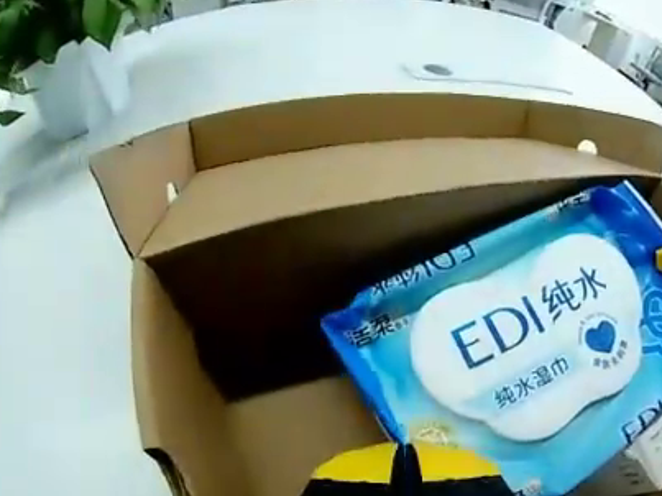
### Report the depth value at the point at <324, 76>. Report lengths in m.
0.392 m.

### Let me know the depth of the point at <539, 396>. Report lengths in m.
0.105 m.

### Say the depth of the point at <253, 12>. Report lengths in m.
0.667 m.

### What is the depth value of the point at <312, 393> in m?
0.164 m.

### Need to know if the point at <526, 12> is further from the camera than the point at <590, 339>. Answer yes or no.
Yes.

### Checking: how far is the point at <350, 330> from my camera right now in m?
0.139 m.

### need distance the point at <526, 12> to the point at <539, 396>
Report lengths in m.
3.167 m.

